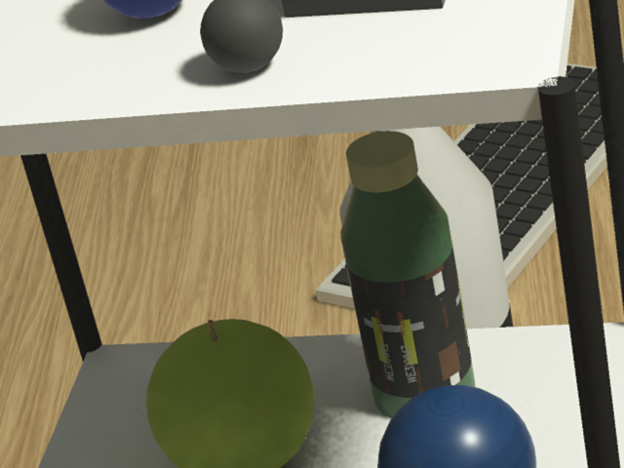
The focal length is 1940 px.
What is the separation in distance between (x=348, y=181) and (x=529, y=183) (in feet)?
0.53

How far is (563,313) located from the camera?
4.531 feet

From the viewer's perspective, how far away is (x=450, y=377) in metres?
0.89

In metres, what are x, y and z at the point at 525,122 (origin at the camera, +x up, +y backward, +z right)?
(0.091, -1.580, 0.174)

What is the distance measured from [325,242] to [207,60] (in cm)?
82.1

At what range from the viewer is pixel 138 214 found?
1.60 meters

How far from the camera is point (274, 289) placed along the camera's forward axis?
1.47 m

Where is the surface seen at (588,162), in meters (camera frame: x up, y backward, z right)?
(0.056, -1.517, 0.217)

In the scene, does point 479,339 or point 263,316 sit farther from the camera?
point 263,316

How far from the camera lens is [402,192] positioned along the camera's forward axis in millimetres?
841

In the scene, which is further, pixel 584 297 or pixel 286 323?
pixel 286 323

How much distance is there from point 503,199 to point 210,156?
29.1 centimetres

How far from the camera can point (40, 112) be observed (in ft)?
2.25

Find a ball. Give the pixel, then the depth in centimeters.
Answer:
(241, 33), 66.5 centimeters

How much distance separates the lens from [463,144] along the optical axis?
1.57 metres

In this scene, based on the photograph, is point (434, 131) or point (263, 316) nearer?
point (434, 131)

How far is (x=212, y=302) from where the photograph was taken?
147.2cm

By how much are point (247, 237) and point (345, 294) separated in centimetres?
14.4
